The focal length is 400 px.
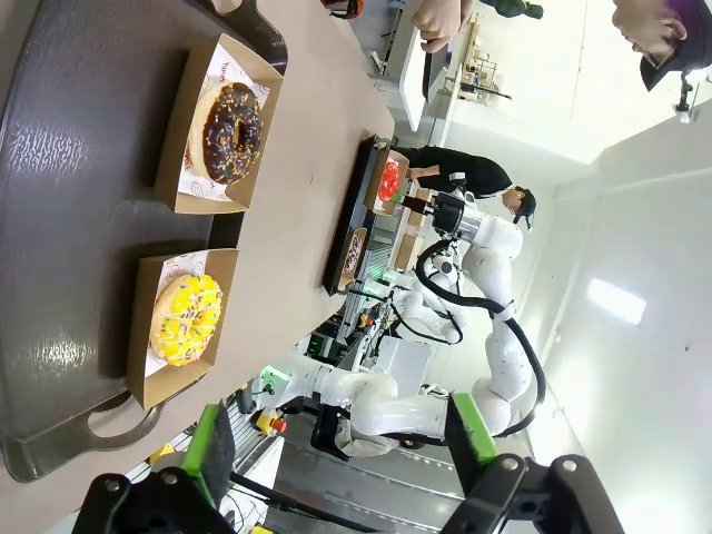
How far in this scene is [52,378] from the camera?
0.787ft

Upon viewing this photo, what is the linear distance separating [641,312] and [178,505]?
301.7cm

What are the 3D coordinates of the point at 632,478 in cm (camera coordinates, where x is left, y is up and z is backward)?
(-165.8, -119.2, -172.7)

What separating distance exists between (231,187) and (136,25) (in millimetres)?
194

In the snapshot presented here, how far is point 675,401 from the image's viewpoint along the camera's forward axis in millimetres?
1620

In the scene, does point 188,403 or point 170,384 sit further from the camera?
point 188,403

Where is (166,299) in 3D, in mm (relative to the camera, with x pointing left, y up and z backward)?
(161, -22, -330)

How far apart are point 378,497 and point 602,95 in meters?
4.84

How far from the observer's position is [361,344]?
9.475 feet

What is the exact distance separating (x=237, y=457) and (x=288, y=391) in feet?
0.93

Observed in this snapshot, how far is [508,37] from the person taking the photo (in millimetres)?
3837

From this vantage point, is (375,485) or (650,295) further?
(375,485)

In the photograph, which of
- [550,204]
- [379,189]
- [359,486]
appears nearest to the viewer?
[379,189]

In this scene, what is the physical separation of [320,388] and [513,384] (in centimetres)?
52.9

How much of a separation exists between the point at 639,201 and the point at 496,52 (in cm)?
241.4

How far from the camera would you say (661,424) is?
1.68 metres

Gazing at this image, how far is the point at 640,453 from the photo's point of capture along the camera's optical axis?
1.76m

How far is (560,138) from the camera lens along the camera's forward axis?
12.502ft

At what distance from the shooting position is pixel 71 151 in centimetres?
21.0

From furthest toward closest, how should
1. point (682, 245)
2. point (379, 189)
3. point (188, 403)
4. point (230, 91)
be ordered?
point (682, 245)
point (379, 189)
point (188, 403)
point (230, 91)

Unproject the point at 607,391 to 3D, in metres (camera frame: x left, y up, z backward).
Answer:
(-1.861, -0.833, -2.405)

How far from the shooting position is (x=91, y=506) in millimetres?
75

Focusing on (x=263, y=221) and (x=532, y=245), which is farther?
(x=532, y=245)
